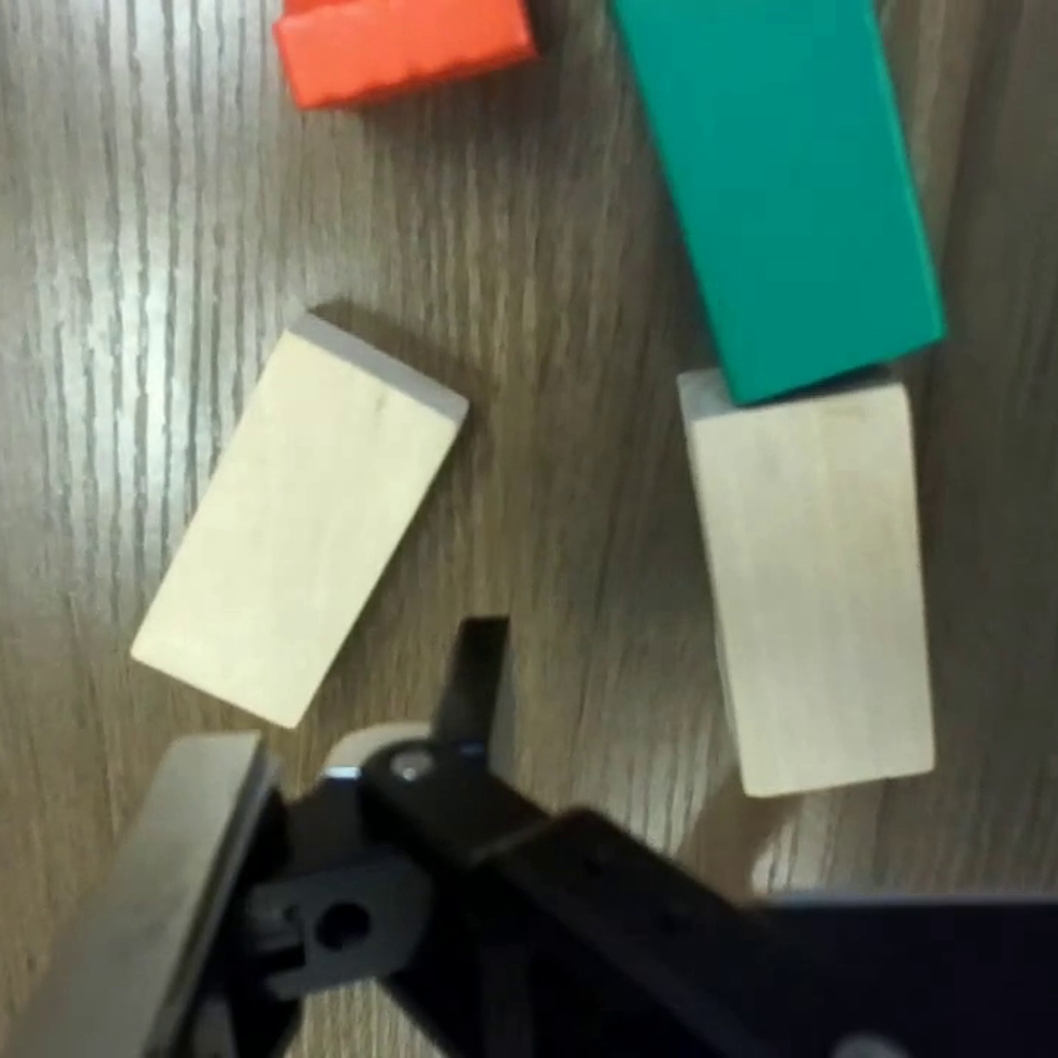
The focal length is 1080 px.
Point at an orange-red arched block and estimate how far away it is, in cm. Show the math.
Position in the image: (406, 53)
Edge pixels: (279, 55), (537, 55)
Apparent span = 537 - 279 = 258 px
Real span ≈ 3.0 cm
Depth = focal length · real span / apparent span = 1080 · 3.0 / 258 = 12.6 cm
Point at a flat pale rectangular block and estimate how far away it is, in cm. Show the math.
Position in the image: (303, 520)
Edge pixels: (210, 694), (386, 353)
Apparent span = √((386 - 210)² + (694 - 353)²) = 384 px
Real span ≈ 6.2 cm
Depth = focal length · real span / apparent span = 1080 · 6.2 / 384 = 17.4 cm
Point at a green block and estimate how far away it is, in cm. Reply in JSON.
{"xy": [786, 190], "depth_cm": 13.8}
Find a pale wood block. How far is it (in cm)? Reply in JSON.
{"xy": [817, 588], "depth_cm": 16.2}
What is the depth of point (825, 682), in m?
0.166
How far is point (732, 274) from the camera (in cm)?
14.2
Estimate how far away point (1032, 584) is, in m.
0.186
